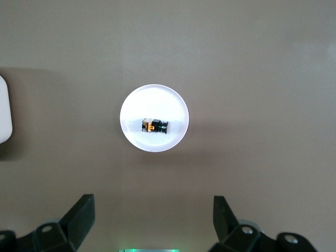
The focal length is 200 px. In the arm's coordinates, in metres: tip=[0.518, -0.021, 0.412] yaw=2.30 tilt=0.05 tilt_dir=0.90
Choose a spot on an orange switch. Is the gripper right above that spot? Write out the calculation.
Orange switch: pixel (153, 126)
Spot straight below the gripper: (162, 126)
Gap right in the picture: about -0.023 m
Gap up in the picture: about 0.000 m
Picture right, in the arm's axes = (cos(yaw), sin(yaw)) = (cos(2.30), sin(2.30)) = (-0.666, 0.746)
Picture up, in the arm's axes = (-sin(yaw), cos(yaw)) = (-0.746, -0.666)
Move = gap right * picture right + gap up * picture up = -0.023 * (-0.666, 0.746) + 0.000 * (-0.746, -0.666) = (0.015, -0.017) m
Target = tip + move = (0.518, -0.021) + (0.015, -0.017) = (0.533, -0.038) m
Length of the move = sqrt(0.015^2 + (-0.017)^2) = 0.023 m
Lined up (within 0.02 m)? 0.023 >= 0.02, so no
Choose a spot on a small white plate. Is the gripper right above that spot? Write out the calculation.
Small white plate: pixel (157, 102)
Spot straight below the gripper: (162, 126)
Gap right in the picture: about -0.013 m
Gap up in the picture: about 0.059 m
Picture right, in the arm's axes = (cos(yaw), sin(yaw)) = (cos(2.30), sin(2.30)) = (-0.666, 0.746)
Picture up, in the arm's axes = (-sin(yaw), cos(yaw)) = (-0.746, -0.666)
Move = gap right * picture right + gap up * picture up = -0.013 * (-0.666, 0.746) + 0.059 * (-0.746, -0.666) = (-0.035, -0.049) m
Target = tip + move = (0.518, -0.021) + (-0.035, -0.049) = (0.483, -0.070) m
Length of the move = sqrt((-0.035)^2 + (-0.049)^2) = 0.060 m
Lined up (within 0.02 m)? 0.060 >= 0.02, so no
